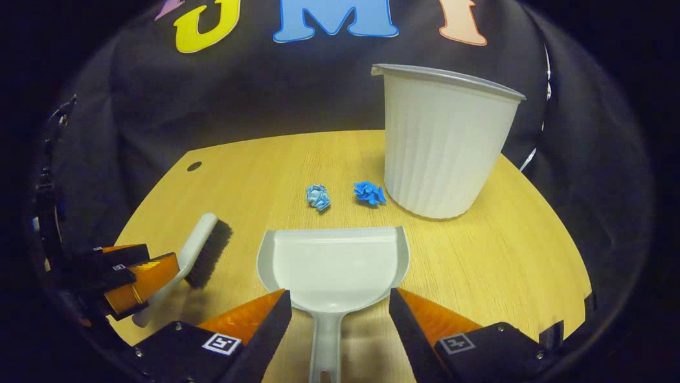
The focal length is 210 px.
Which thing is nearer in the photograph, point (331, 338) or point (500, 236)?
point (331, 338)

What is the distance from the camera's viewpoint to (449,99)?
0.176m

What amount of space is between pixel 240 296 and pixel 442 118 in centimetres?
35.8

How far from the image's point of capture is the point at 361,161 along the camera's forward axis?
0.477 meters

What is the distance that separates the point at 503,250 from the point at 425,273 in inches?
6.05

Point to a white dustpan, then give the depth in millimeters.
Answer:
(333, 271), 253 millimeters

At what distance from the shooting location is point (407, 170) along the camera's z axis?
0.946 ft

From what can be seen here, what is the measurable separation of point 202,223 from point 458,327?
334 mm

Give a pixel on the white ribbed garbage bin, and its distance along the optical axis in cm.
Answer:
(442,142), 22.0 cm

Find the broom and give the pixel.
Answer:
(202,249)

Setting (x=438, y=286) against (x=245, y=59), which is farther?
(x=245, y=59)

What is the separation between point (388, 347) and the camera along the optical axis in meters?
0.164

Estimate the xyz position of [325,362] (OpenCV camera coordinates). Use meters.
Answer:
(-0.016, 0.196, 0.141)

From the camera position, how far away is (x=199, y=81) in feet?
1.509

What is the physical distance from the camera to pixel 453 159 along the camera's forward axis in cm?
22.9

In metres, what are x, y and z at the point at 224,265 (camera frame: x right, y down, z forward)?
(-0.181, 0.126, 0.267)

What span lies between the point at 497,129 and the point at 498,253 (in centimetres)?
21.6

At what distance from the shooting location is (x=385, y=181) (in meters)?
0.376

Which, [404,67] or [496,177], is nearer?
[404,67]

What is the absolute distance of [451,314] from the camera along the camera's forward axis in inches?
3.53
